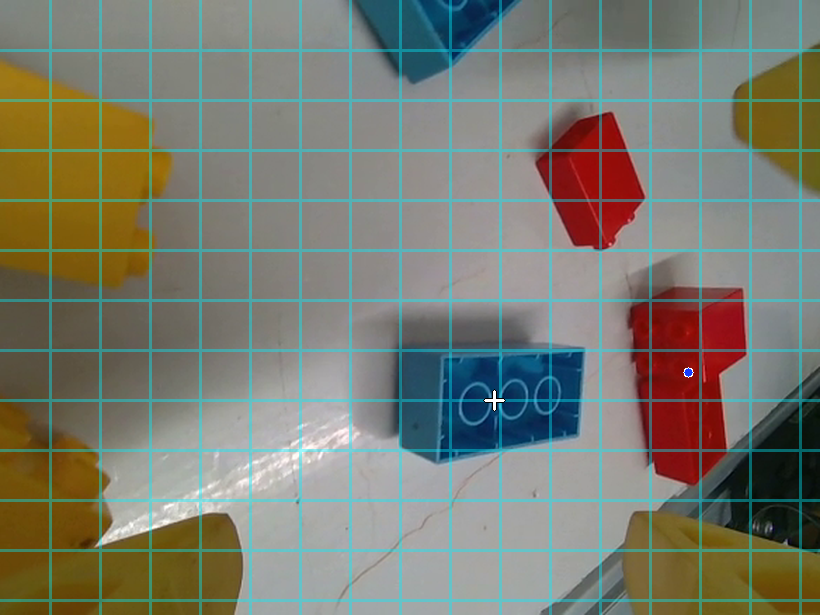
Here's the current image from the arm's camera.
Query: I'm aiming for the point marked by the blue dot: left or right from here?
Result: right
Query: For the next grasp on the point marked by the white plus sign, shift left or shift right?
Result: right
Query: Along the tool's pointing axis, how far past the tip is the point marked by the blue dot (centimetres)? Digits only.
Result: 13.0
